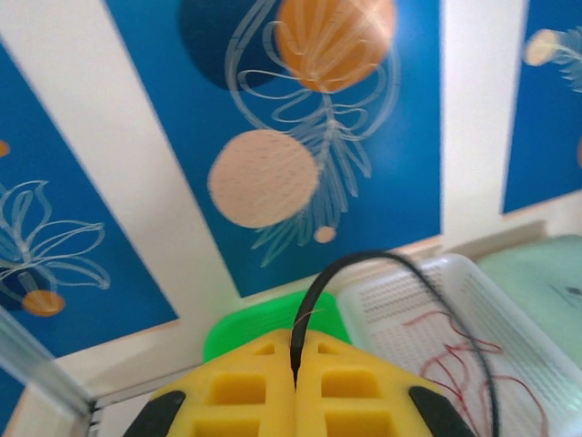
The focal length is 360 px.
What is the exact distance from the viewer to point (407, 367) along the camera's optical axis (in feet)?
2.06

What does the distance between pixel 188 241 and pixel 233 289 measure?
0.14 meters

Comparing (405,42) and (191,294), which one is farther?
(191,294)

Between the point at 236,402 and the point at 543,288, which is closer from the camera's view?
the point at 236,402

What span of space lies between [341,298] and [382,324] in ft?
0.37

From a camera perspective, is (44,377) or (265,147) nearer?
(265,147)

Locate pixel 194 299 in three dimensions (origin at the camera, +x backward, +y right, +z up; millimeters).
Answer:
(-673, -184, -154)

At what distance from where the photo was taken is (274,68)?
1.583 ft

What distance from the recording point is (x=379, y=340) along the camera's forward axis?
2.236 ft

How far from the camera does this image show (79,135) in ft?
1.57

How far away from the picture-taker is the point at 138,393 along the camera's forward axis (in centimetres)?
73.4

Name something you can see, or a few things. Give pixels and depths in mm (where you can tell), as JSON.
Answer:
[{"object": "green tray", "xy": [263, 323], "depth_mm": 711}, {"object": "black cable", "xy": [360, 256]}]

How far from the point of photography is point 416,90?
53.6 cm

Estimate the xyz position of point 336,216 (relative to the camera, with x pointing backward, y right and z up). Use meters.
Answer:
(-0.633, 0.078, 0.003)

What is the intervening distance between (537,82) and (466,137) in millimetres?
133

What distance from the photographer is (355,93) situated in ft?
1.71

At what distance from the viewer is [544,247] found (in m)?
0.66

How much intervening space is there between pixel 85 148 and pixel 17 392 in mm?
468
